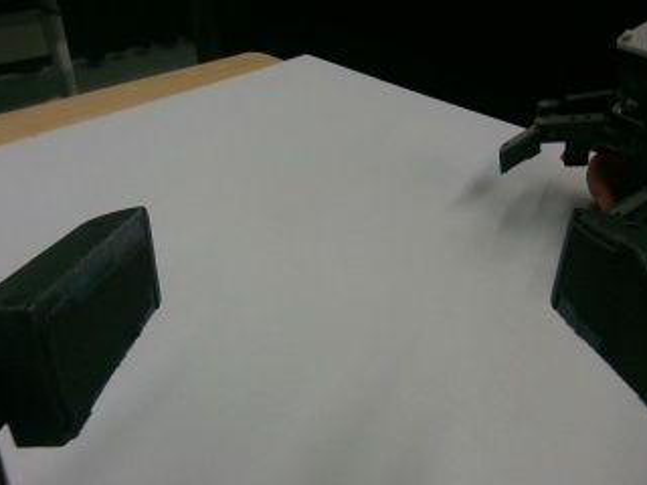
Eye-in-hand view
How much distance separates the camera from the surface at 203,81?
567 mm.
Report the depth value at the surface at 593,279.
82 mm.
Where along the depth axis is the surface at 597,324, counting from the camera?
81 mm.
Looking at this photo, what's the depth of the surface at 288,67?
605 mm.
What depth does the camera see the surface at 546,348 at?
265 mm.
Need depth of the surface at 401,136 from the camera.
475 mm.
Distance from camera to the surface at 599,150: does it exceed 920 mm? Write 1 for yes and 0 for no.
0
